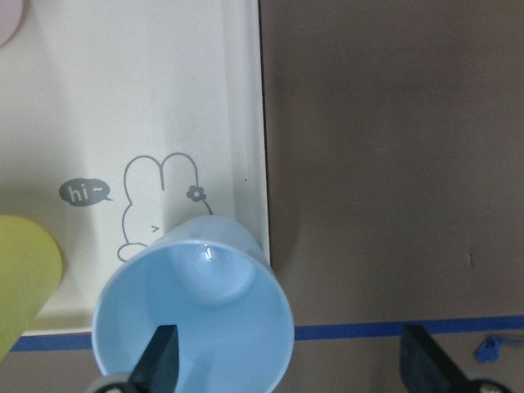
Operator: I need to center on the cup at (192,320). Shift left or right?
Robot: Left
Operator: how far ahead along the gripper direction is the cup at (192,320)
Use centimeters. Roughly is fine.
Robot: 5 cm
